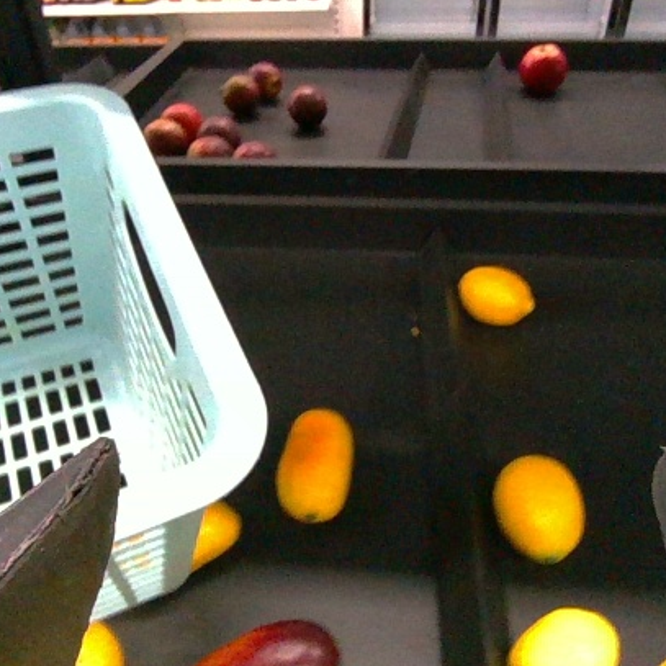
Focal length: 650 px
<question>With image rows numbered from the top starting at zero, is the row number of the mango near (283, 663) larger than that of the yellow-orange oval fruit near (316, 467)?</question>
<answer>yes</answer>
<question>Turning the camera which way, left or right, would fail to move the basket near (13, 305) toward the centre of the frame?</question>
<answer>right</answer>
<question>If the small yellow oval fruit near (563, 663) were pushed sideways until it fit snugly against the yellow-orange oval fruit near (316, 467), which way would it travel in the photo, right or left?</question>
<answer>left</answer>
<question>If the small yellow oval fruit near (563, 663) slid steadily leftward across the picture while the mango near (283, 663) stayed put, would their side-to-side gap shrink at first?</question>
<answer>yes</answer>
